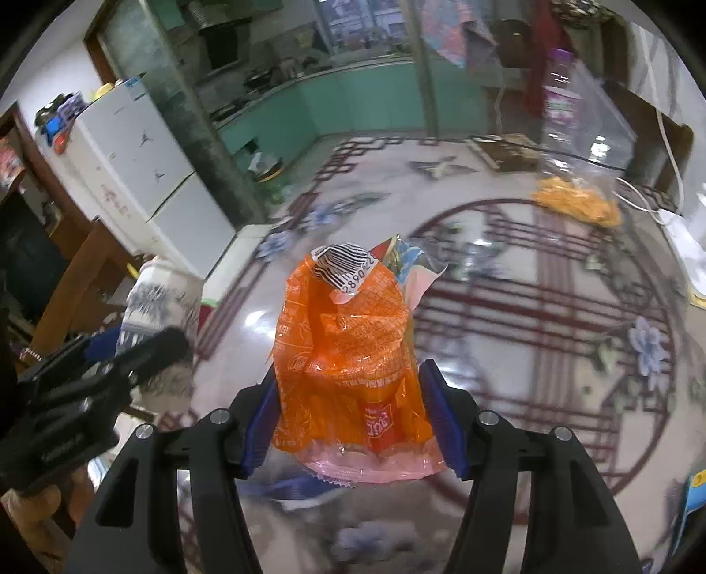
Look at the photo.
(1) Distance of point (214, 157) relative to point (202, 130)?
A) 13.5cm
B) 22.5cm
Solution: B) 22.5cm
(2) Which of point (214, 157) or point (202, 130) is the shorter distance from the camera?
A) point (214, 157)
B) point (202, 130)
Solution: B) point (202, 130)
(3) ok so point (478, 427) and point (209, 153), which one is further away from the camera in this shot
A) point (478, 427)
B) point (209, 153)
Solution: B) point (209, 153)
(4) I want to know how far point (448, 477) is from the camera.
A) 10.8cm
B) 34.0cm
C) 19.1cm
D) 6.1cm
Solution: C) 19.1cm
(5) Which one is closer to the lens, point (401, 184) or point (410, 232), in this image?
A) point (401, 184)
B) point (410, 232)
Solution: B) point (410, 232)
